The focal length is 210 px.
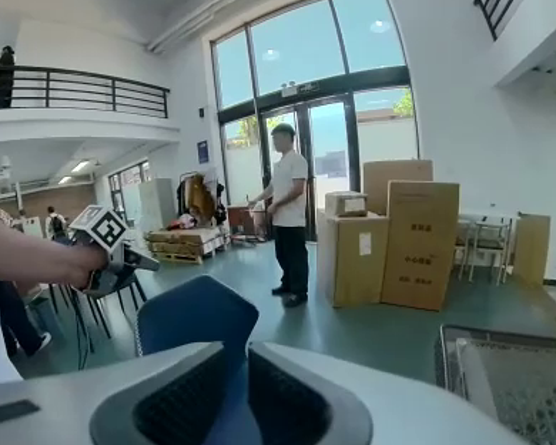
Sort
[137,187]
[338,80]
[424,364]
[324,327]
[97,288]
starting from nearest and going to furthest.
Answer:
1. [97,288]
2. [424,364]
3. [324,327]
4. [338,80]
5. [137,187]

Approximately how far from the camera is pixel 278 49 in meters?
3.796

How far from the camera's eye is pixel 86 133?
2.881m

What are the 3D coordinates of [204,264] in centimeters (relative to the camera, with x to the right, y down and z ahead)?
(-118.6, 68.1, 330.0)

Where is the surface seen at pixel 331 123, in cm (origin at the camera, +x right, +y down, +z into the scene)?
(97.2, -174.7, 371.6)

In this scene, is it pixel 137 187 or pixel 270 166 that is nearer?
pixel 270 166

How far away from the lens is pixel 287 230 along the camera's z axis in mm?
1923

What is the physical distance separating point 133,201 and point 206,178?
3137 millimetres

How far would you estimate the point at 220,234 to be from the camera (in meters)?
3.926

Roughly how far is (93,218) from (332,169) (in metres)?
3.892

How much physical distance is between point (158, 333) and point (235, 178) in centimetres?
449.0

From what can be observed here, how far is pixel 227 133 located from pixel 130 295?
3922mm

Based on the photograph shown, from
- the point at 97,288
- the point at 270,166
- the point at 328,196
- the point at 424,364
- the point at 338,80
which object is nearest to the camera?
the point at 97,288

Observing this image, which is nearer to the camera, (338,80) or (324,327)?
(324,327)

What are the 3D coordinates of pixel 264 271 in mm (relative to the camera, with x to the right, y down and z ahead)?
(-178, 676, 2906)

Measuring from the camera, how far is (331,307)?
197.9cm

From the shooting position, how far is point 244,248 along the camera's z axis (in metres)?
4.033

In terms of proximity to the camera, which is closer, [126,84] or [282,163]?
[282,163]

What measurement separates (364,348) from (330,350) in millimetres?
256

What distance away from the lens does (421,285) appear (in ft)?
5.880

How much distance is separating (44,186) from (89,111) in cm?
349.4

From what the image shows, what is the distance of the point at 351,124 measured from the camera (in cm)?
355.1

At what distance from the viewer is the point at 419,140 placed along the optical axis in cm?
303.7
